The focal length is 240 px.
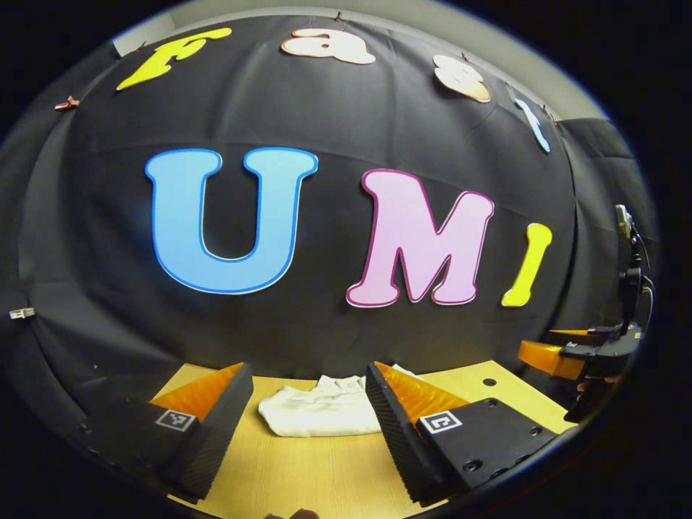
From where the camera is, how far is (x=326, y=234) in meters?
0.41

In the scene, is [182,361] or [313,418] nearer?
[313,418]

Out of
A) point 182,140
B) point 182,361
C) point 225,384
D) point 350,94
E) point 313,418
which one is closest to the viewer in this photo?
point 225,384

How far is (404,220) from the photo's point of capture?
16.86 inches

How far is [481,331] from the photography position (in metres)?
0.58

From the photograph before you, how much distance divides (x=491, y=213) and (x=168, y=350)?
3.099 ft

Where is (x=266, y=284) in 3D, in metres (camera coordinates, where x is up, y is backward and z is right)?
(-0.052, -0.400, -0.144)

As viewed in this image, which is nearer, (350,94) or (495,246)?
(350,94)

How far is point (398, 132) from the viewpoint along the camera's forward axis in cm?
39.8

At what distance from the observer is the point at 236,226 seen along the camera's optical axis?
369 millimetres

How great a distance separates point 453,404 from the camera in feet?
0.25

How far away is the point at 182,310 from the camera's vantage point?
0.40m

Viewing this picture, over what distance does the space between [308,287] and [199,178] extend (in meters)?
0.31

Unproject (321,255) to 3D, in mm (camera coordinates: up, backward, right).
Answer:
(8, -415, -45)

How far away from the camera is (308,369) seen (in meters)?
0.53

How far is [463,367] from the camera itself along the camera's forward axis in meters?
0.68

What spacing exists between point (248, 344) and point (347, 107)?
2.051ft

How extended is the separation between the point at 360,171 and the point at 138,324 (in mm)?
667

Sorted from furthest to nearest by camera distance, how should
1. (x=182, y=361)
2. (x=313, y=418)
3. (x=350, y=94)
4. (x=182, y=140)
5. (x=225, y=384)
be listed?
(x=182, y=361)
(x=313, y=418)
(x=350, y=94)
(x=182, y=140)
(x=225, y=384)

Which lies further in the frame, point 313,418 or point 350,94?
point 313,418

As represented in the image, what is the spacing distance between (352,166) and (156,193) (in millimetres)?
383

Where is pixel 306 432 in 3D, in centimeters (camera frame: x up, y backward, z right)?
(-42.3, -35.8, -6.5)

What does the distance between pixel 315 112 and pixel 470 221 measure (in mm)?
418
